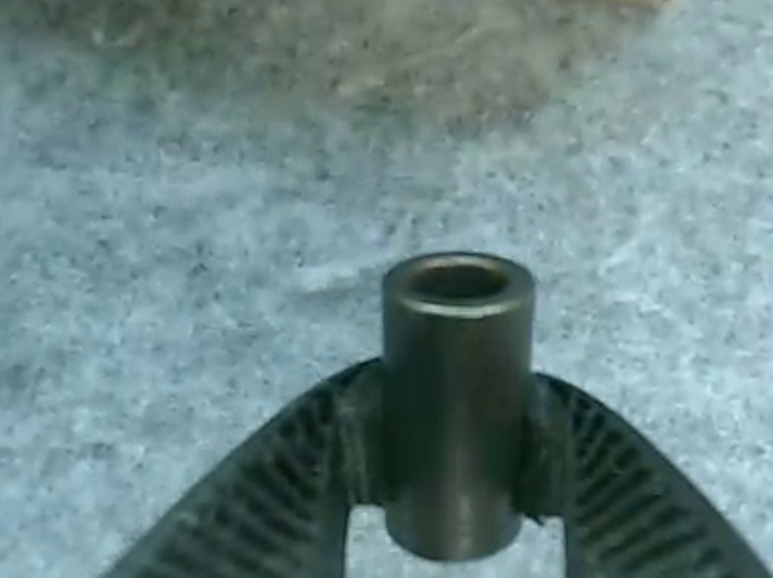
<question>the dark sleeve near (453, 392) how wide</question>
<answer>0.7 inches.</answer>
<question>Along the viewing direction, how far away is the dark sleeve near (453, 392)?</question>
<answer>4.3 inches.</answer>
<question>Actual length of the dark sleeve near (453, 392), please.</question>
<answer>1.5 inches.</answer>
